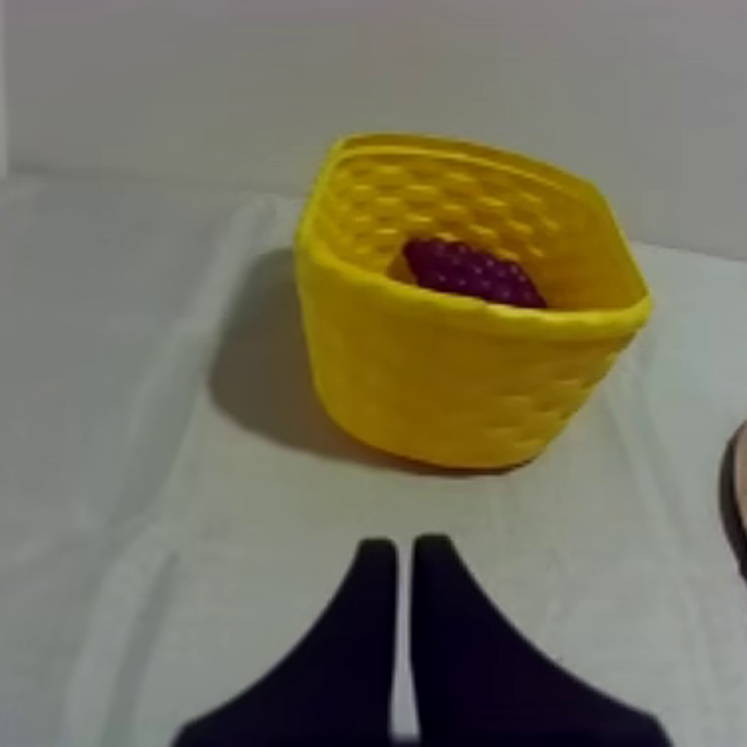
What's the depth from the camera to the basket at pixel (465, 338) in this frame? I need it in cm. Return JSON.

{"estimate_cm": 35.6}

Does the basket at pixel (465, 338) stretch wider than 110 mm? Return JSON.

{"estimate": true}

